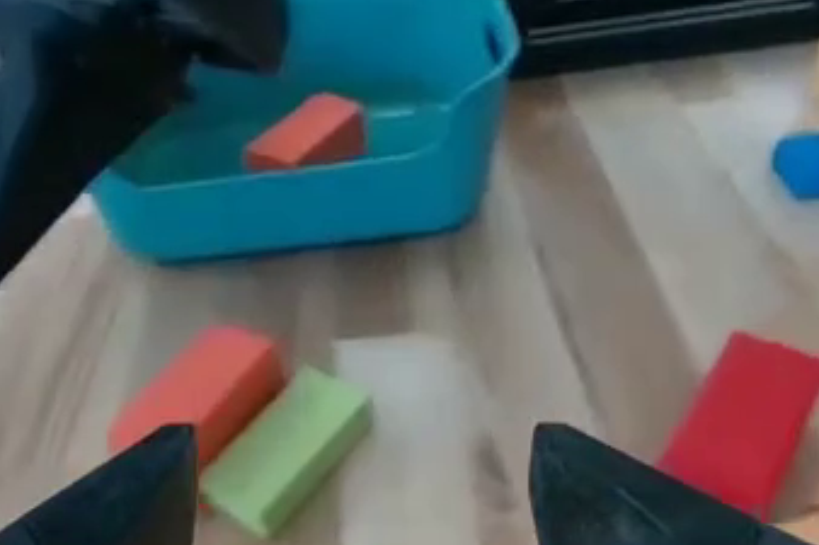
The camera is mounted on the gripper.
If you packed items into a bag while scanning the picture left to right, would the green block at (272,468) go in after the red block at (735,442)?
no
To shift the view from the red block at (735,442) toward the green block at (272,468), should the camera pan left or right?
left
